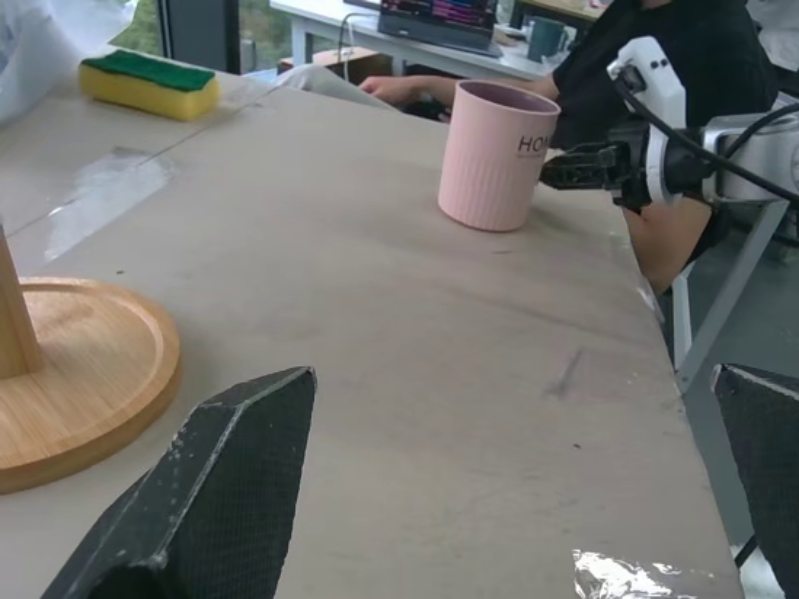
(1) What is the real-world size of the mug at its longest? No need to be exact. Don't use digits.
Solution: Four inches.
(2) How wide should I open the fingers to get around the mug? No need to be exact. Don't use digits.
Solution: Three inches.
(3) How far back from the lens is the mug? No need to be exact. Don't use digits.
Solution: Sixteen inches.
